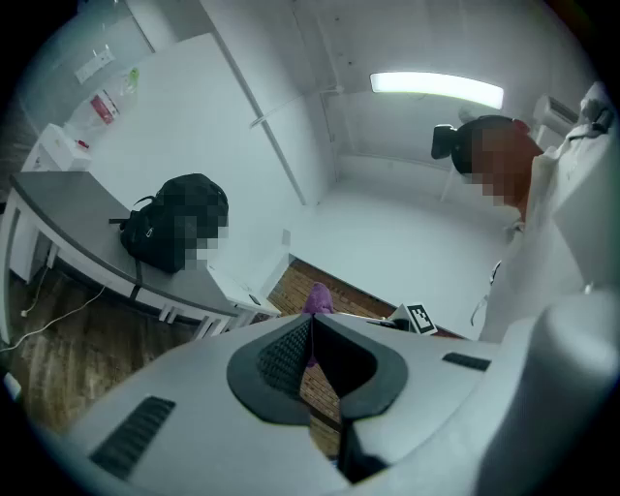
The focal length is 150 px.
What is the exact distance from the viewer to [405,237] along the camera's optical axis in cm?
153.5

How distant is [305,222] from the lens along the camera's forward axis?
2.107 m

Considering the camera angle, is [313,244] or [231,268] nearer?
[231,268]

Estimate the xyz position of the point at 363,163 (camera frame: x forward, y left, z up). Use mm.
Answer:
(2034, -856, 1241)

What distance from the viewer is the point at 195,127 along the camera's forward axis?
787mm

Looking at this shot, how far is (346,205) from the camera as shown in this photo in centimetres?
208.9

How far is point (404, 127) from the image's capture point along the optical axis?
4.436ft

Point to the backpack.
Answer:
[175,233]

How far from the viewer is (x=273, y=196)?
1.662 meters

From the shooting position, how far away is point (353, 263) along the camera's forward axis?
5.311 ft

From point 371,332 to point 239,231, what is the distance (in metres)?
1.604

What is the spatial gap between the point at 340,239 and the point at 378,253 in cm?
49.1

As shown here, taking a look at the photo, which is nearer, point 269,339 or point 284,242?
point 269,339

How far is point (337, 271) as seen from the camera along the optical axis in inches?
64.29

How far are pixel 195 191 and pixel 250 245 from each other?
3.840ft

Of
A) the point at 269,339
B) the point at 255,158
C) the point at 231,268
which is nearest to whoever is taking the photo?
the point at 269,339

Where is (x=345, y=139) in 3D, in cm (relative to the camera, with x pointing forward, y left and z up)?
(192.9, -56.2, 159.0)

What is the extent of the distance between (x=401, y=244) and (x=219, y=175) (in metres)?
1.986
